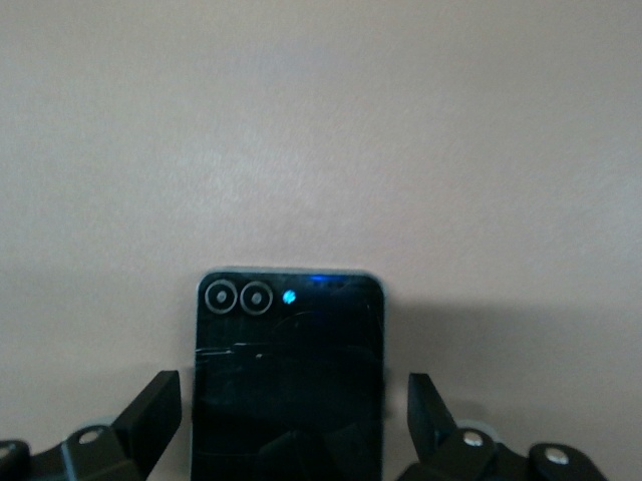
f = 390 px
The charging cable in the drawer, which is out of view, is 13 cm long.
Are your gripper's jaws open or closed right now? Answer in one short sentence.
My gripper's jaws are open.
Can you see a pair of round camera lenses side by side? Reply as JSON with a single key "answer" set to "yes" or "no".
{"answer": "yes"}
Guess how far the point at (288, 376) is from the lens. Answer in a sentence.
The depth is 15.1 cm.
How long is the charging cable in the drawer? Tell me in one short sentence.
The charging cable in the drawer is 13 cm long.
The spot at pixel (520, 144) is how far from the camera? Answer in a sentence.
It's about 16.2 cm away.
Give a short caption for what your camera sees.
Black phone between two gripper jaws
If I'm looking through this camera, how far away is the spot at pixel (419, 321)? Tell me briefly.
About 16.1 cm from the camera.
